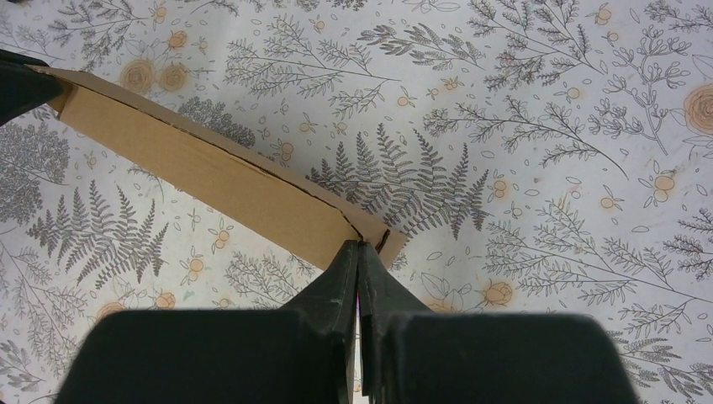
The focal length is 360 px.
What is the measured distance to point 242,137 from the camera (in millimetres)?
330

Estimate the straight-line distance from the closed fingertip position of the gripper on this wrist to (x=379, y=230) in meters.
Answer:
0.017

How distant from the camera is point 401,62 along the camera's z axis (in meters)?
0.313

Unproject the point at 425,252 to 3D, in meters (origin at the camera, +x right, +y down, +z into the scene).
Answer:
(0.053, 0.037, 0.291)

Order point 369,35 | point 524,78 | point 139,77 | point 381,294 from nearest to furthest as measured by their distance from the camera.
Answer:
point 381,294
point 524,78
point 369,35
point 139,77

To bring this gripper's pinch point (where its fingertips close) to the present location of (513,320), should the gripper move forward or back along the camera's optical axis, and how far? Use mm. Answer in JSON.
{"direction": "back", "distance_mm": 116}

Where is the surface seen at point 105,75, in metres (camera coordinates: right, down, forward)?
(-0.258, -0.133, 0.365)

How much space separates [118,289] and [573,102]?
0.427 metres

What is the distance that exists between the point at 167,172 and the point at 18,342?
31.5cm

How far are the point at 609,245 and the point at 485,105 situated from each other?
0.142 m

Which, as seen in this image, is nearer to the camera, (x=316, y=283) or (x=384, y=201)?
(x=316, y=283)

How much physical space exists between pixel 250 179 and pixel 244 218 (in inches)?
0.76

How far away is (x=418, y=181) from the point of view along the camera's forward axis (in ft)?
0.981

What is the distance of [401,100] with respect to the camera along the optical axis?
309mm

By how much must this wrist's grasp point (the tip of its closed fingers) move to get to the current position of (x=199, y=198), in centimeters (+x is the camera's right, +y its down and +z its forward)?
(-8.1, -2.2, 3.5)

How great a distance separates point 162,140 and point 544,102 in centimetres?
27.4

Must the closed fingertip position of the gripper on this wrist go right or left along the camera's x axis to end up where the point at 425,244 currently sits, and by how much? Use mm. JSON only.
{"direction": "right", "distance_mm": 54}

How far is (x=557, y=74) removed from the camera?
28.9 centimetres

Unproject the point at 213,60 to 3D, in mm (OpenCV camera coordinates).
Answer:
(-140, -139, 345)

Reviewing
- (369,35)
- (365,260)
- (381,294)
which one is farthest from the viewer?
(369,35)

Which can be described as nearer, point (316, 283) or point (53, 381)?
point (316, 283)

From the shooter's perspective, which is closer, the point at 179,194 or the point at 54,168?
the point at 179,194

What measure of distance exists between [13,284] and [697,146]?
2.002 ft

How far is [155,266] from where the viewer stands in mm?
331

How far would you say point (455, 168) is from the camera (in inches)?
11.60

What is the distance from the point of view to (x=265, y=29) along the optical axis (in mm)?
340

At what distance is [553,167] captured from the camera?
0.924ft
